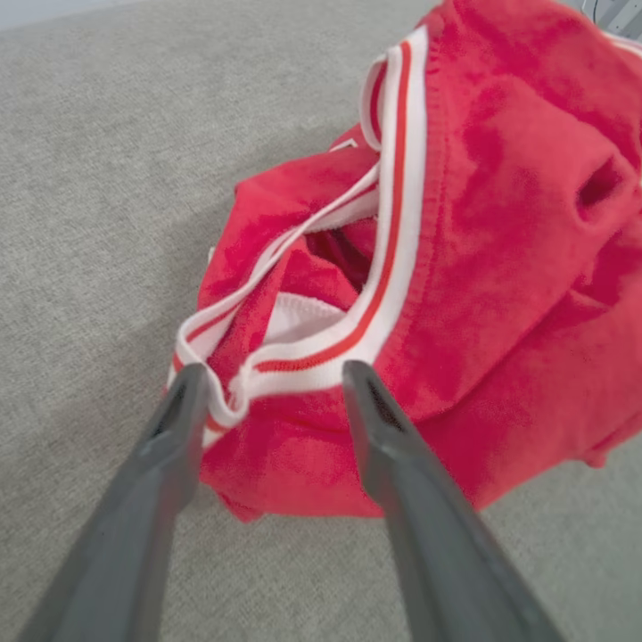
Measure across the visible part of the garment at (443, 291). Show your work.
Physical span: about 14.5 cm
Endpoints: (369, 72), (510, 487)
Span in pixels = sqrt((510 - 369)^2 + (487 - 72)^2) = 438 px
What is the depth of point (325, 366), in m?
0.12
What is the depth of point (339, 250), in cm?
16.6
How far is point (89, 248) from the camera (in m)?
0.18
